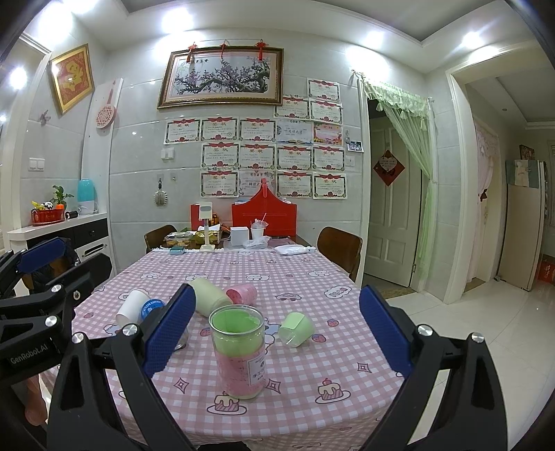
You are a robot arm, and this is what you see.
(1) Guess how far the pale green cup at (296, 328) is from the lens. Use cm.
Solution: The depth is 34.4 centimetres.
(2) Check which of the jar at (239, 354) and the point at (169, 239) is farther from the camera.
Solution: The farther one is the point at (169, 239).
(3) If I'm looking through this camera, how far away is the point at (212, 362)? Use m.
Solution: It's roughly 0.302 metres from the lens.
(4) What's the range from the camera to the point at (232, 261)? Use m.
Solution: Estimated at 0.848 metres.
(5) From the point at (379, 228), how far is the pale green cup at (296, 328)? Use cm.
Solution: It's about 232.7 centimetres.
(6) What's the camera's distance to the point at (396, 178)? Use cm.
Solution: It's about 207.6 centimetres away.
